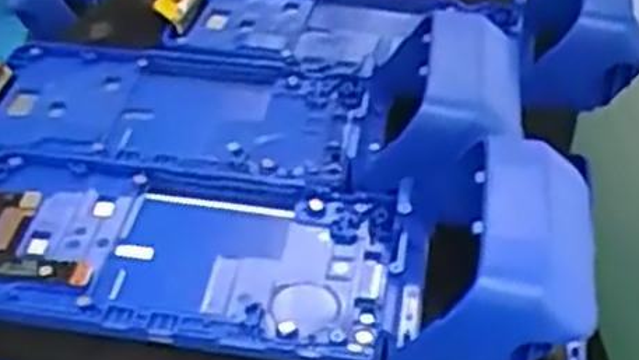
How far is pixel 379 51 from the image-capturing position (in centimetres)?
45.0

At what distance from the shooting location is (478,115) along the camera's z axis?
354 millimetres

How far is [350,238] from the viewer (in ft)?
1.20

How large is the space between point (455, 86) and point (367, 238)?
67mm

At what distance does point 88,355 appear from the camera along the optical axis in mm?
323

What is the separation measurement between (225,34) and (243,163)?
115 mm

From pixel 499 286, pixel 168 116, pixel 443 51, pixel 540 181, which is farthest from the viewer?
pixel 168 116

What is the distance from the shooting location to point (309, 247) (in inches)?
14.11

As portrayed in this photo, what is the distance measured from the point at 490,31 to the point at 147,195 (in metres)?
0.15

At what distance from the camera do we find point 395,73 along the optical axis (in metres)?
0.44

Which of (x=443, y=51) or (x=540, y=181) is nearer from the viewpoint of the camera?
(x=540, y=181)

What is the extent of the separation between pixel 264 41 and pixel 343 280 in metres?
0.17

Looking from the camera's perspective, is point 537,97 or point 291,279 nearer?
point 291,279

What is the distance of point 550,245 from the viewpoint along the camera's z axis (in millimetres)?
308

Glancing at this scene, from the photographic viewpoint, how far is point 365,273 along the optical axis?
35.2 centimetres

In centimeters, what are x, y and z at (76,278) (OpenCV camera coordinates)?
(-8.5, 3.4, 34.3)

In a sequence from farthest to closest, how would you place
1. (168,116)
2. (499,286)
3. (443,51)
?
(168,116), (443,51), (499,286)

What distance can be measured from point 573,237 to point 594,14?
0.14m

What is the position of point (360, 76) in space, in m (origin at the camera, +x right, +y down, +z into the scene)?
(0.018, -0.046, 0.434)

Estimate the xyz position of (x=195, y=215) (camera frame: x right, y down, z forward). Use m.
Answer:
(-0.048, 0.013, 0.375)

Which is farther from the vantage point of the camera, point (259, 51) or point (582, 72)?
point (259, 51)

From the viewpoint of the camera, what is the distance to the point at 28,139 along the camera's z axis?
40.9 cm

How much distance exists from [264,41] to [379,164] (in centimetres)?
13.4
